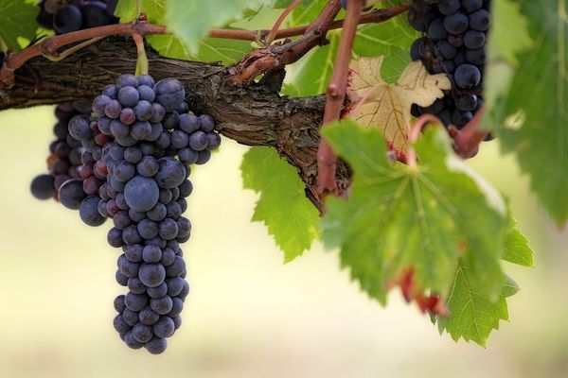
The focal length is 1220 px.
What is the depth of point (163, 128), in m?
0.71
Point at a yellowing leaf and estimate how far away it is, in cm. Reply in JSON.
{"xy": [390, 97], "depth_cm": 71.3}
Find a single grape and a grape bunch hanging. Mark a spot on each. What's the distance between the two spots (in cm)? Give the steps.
Single grape: at (141, 194), depth ≈ 69.7 cm
Grape bunch hanging: at (135, 194), depth ≈ 69.6 cm
Difference across the image ≈ 0.3 cm
Depth difference = 69.7 - 69.6 = 0.1 cm
Distance = √(difference across the image² + depth difference²) = √(0.3² + 0.1²) = 0.3 cm
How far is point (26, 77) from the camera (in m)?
0.81
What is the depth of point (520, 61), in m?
0.59
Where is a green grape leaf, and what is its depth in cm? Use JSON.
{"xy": [413, 214], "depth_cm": 61.8}
